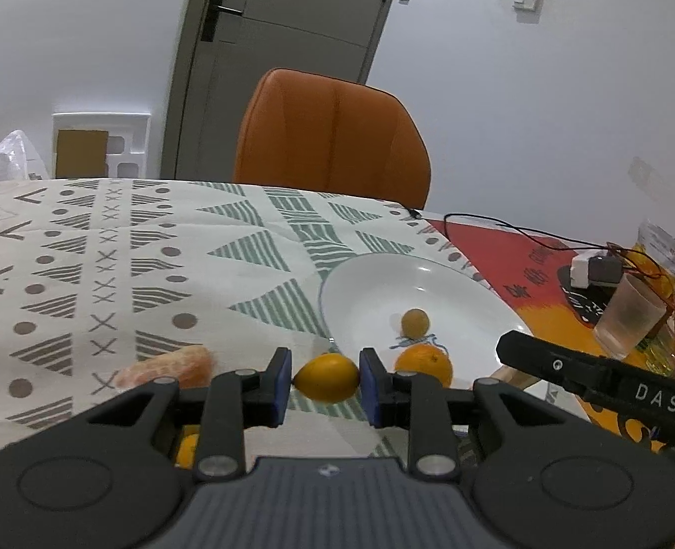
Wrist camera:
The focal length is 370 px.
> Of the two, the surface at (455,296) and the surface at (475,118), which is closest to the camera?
the surface at (455,296)
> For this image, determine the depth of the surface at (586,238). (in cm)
75.0cm
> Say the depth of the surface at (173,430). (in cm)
8.0cm
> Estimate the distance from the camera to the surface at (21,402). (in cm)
15.3cm
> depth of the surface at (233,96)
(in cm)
142.6cm
